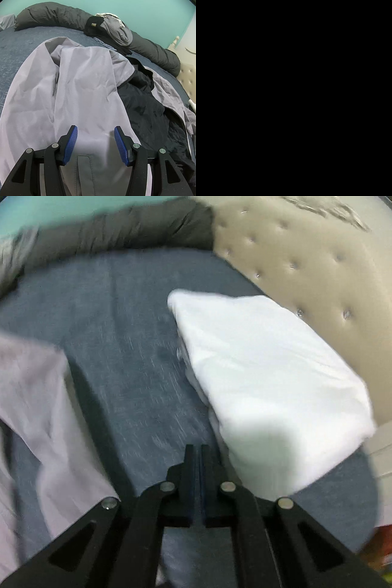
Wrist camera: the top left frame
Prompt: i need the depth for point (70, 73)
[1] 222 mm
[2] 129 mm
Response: [2]

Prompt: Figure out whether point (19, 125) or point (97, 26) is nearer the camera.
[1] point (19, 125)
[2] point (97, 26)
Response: [1]

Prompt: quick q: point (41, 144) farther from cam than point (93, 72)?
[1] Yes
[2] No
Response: [2]

